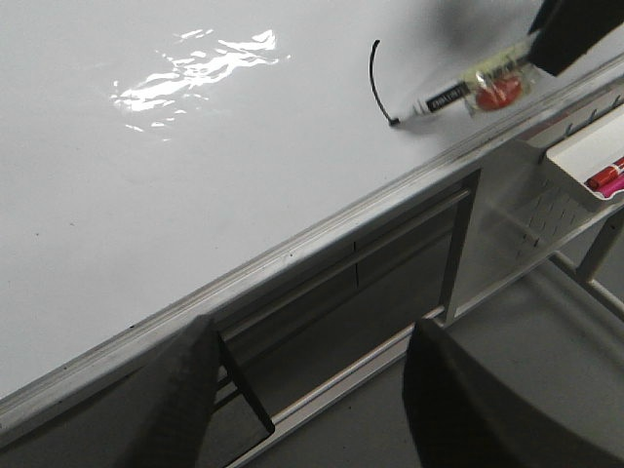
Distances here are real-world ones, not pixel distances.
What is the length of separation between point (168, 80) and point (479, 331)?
106.1 centimetres

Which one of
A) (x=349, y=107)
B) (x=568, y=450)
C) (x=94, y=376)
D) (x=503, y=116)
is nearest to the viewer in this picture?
(x=568, y=450)

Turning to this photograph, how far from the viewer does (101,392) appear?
0.312 metres

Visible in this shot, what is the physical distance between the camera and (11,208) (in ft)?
0.876

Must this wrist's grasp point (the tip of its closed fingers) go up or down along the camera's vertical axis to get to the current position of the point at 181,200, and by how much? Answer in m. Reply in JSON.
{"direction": "up", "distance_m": 0.042}

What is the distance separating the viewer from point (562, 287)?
3.966 ft

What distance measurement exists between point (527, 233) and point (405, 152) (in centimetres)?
42.4

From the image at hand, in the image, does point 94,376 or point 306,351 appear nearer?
point 94,376

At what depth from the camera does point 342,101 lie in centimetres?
33.0

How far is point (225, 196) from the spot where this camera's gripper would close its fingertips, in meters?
0.208

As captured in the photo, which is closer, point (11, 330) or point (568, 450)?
point (568, 450)

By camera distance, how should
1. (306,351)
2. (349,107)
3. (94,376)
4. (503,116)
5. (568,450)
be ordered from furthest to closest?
1. (306,351)
2. (503,116)
3. (349,107)
4. (94,376)
5. (568,450)

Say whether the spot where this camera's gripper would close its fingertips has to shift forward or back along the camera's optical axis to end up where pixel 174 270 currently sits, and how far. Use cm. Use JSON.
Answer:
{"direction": "forward", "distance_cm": 19.1}

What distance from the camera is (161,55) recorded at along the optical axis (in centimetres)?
28.5

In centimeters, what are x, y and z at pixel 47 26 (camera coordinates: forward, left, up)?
(26.1, 14.3, 10.1)

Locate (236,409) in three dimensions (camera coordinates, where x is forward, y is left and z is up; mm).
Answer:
(521, 82, -211)

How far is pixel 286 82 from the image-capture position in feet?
1.031

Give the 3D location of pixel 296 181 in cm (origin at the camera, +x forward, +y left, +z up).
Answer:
(32.8, 1.1, 2.2)

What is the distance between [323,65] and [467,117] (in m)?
0.125

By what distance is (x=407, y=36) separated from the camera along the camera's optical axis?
0.336 m

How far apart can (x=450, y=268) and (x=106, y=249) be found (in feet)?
1.477

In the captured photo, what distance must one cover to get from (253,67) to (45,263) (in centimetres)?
17.0

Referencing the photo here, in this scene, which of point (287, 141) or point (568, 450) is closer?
point (568, 450)

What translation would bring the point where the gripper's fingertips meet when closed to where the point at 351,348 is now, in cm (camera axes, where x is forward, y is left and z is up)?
(96.4, -8.7, -26.8)

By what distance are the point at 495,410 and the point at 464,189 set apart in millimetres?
441

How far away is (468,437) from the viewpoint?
0.249 feet

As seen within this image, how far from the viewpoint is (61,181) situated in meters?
0.275
